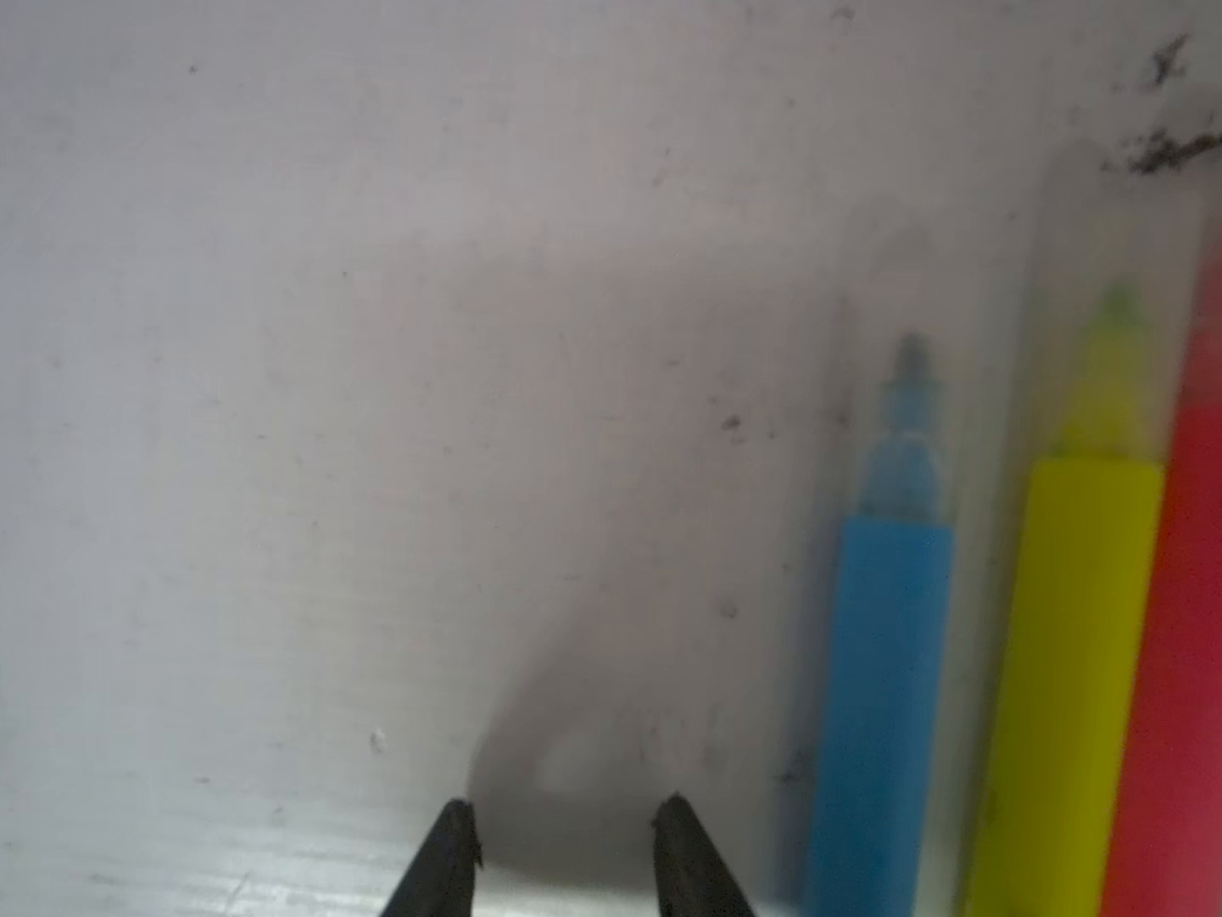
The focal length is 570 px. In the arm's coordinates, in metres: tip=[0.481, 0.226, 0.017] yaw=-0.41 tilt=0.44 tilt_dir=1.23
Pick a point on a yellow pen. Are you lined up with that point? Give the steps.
Yellow pen: at (1110, 394)
Spot straight below the gripper: (563, 811)
Error right in the image ≈ 0.086 m
Error up in the image ≈ 0.066 m
Image right, in the arm's axes = (cos(yaw), sin(yaw)) = (cos(-0.41), sin(-0.41)) = (0.917, -0.399)
Image up, in the arm's axes = (-sin(yaw), cos(yaw)) = (0.399, 0.917)
Move = error right · image right + error up · image up = 0.086 · (0.917, -0.399) + 0.066 · (0.399, 0.917) = (0.105, 0.026) m
Goal = tip + move = (0.481, 0.226) + (0.105, 0.026) = (0.586, 0.252) m
Length of the move = √(0.105² + 0.026²) = 0.108 m
Lined up (within 0.02 m)? 0.108 ≥ 0.02, so no
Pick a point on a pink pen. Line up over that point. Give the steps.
Pink pen: at (1161, 824)
Spot straight below the gripper: (563, 811)
Error right in the image ≈ 0.089 m
Error up in the image ≈ 0.006 m (as if seen from straight overhead; perspective puts the point's pixel below the landing spot)
Image right, in the arm's axes = (cos(yaw), sin(yaw)) = (cos(-0.41), sin(-0.41)) = (0.917, -0.399)
Image up, in the arm's axes = (-sin(yaw), cos(yaw)) = (0.399, 0.917)
Move = error right · image right + error up · image up = 0.089 · (0.917, -0.399) + 0.006 · (0.399, 0.917) = (0.084, -0.030) m
Goal = tip + move = (0.481, 0.226) + (0.084, -0.030) = (0.565, 0.196) m
Length of the move = √(0.084² + (-0.030)²) = 0.089 m
Lined up before the move (within 0.02 m)? 0.089 ≥ 0.02, so no
